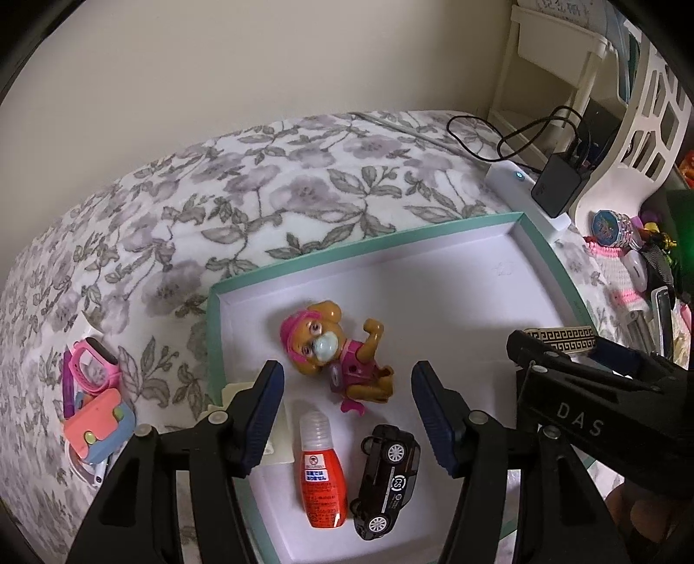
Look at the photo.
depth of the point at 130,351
~18 cm
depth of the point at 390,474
~12 cm
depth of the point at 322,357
~15 cm
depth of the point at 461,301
~20 cm
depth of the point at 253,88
~31 cm
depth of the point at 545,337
~13 cm
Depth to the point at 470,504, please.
~4 cm
